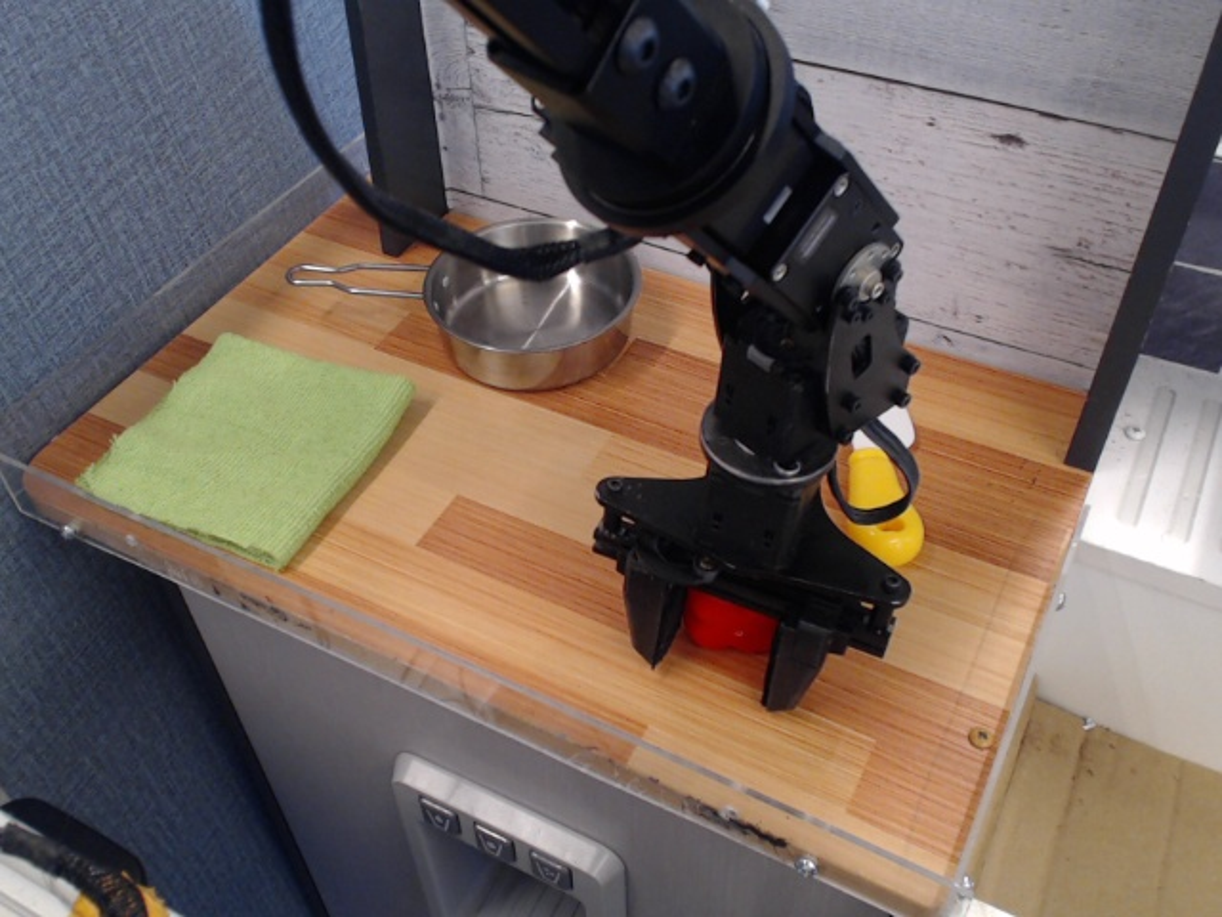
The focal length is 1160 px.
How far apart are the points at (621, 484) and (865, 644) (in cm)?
9.3
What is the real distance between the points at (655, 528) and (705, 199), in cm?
16.8
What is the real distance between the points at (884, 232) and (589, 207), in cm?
8.4
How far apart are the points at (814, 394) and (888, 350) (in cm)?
2.2
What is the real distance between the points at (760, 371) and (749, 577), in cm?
9.2
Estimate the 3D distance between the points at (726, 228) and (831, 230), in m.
0.031
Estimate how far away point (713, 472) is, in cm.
33.8
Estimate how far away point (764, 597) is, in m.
0.373
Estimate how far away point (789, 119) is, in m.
0.213
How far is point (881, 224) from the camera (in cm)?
27.1
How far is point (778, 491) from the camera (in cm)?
32.3
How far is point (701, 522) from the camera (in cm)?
35.3
